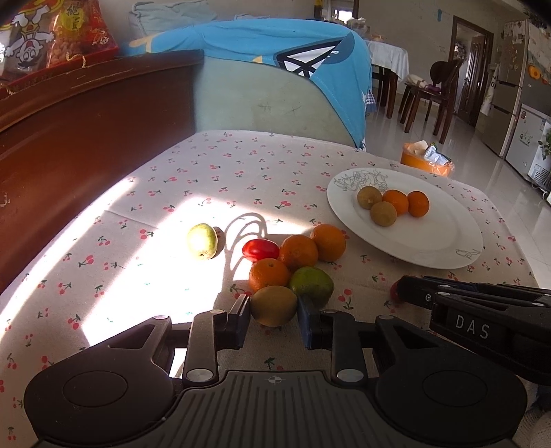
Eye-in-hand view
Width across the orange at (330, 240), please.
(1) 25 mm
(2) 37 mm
1

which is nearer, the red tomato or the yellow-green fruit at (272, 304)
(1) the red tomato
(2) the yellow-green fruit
2

